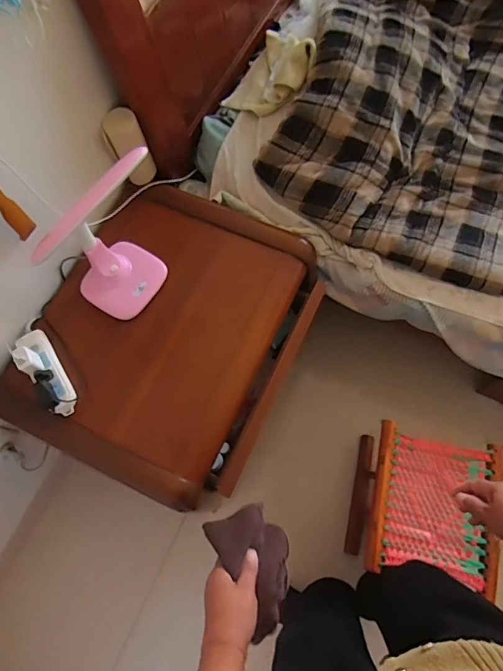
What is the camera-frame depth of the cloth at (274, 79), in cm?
100.5
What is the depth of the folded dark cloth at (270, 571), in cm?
56.2
